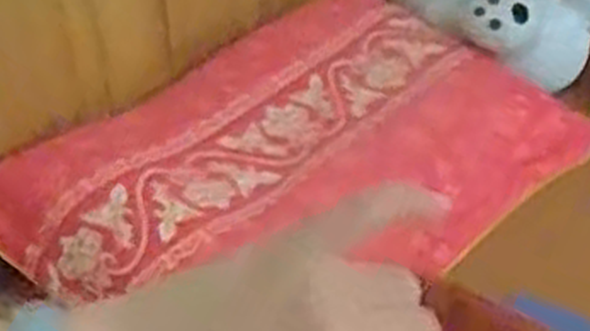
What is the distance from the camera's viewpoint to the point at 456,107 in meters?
1.177

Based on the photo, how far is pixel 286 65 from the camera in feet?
4.122

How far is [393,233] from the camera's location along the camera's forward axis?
1108 millimetres

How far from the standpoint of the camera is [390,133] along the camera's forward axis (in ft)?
3.833

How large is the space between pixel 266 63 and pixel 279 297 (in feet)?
3.173

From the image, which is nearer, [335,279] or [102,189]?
[335,279]

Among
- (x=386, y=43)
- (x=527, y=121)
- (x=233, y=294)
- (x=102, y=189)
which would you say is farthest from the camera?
(x=386, y=43)

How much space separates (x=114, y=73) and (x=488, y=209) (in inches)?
17.50

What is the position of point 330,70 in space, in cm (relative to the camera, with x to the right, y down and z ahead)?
(4.3, -11.4, 126.5)

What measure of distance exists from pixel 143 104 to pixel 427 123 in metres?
0.319

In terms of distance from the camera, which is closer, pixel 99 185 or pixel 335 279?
pixel 335 279

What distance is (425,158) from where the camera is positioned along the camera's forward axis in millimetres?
1117

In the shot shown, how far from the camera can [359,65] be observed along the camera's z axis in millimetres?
1280

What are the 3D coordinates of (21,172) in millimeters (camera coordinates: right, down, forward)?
(-295, 7, 1147)

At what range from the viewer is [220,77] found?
1.233m

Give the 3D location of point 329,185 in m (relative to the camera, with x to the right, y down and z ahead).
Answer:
(0.037, 0.022, 1.152)

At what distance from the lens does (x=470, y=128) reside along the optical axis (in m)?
1.116

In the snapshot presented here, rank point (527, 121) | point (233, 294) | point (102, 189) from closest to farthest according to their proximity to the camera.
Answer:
point (233, 294)
point (102, 189)
point (527, 121)

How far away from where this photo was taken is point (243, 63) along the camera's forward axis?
49.22 inches

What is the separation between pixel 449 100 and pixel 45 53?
1.478ft

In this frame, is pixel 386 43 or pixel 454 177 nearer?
pixel 454 177

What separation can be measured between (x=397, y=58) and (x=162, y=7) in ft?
0.950

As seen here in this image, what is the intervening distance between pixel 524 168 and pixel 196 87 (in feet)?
1.267
